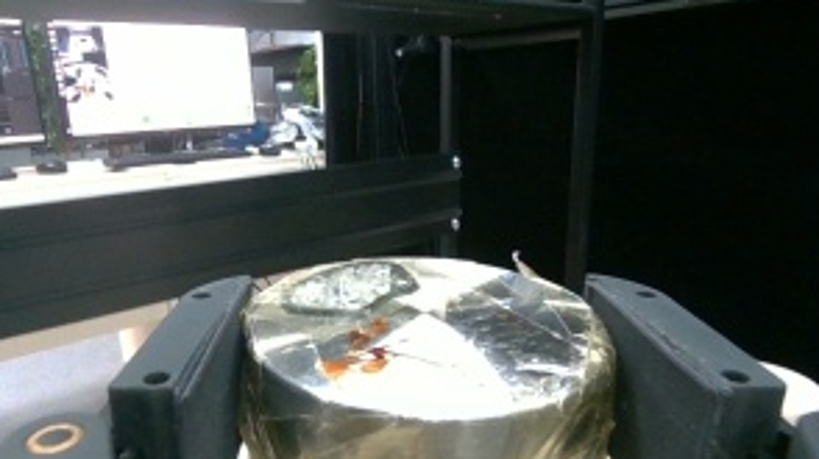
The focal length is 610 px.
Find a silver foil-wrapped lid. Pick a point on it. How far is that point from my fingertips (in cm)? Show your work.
Where the fingertips would meet: at (421, 316), depth ≈ 11.4 cm
Silver foil-wrapped lid: at (430, 385), depth ≈ 7.7 cm
Forward = object depth - fingertip depth = 7.7 - 11.4 = -3.7 cm
Right of the fingertips ≈ -0.2 cm
Down from the fingertips ≈ 0.6 cm
Total distance = √(forward² + right² + down²) = √((-3.7)² + (-0.2)² + 0.6²) = 3.8 cm
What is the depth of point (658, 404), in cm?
8.1
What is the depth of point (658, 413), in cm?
8.1
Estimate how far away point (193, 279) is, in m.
0.316
